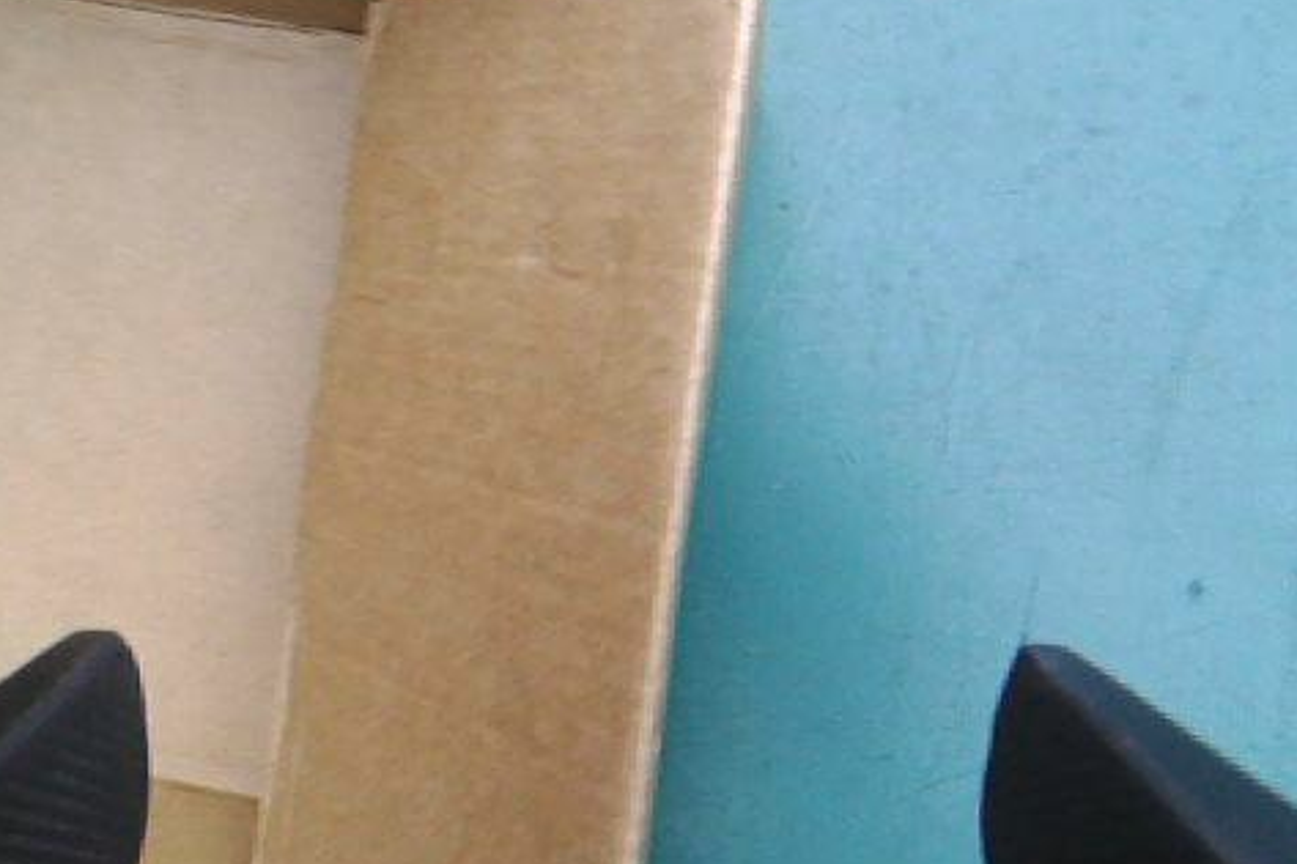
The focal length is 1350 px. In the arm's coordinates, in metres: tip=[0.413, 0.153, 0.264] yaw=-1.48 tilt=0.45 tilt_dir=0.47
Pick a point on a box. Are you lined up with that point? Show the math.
Box: pixel (207, 182)
Where the gripper would land: (646, 637)
Offset right in the image ≈ -0.112 m
Offset up in the image ≈ 0.085 m
Image right, in the arm's axes = (cos(yaw), sin(yaw)) = (cos(-1.48), sin(-1.48)) = (0.091, -0.996)
Image up, in the arm's axes = (-sin(yaw), cos(yaw)) = (0.996, 0.091)
Move = offset right × image right + offset up × image up = -0.112 × (0.091, -0.996) + 0.085 × (0.996, 0.091) = (0.074, 0.119) m
Goal = tip + move = (0.413, 0.153) + (0.074, 0.119) = (0.487, 0.272) m
Distance to move = √(0.074² + 0.119²) = 0.140 m
Lined up (within 0.02 m)? 0.140 ≥ 0.02, so no
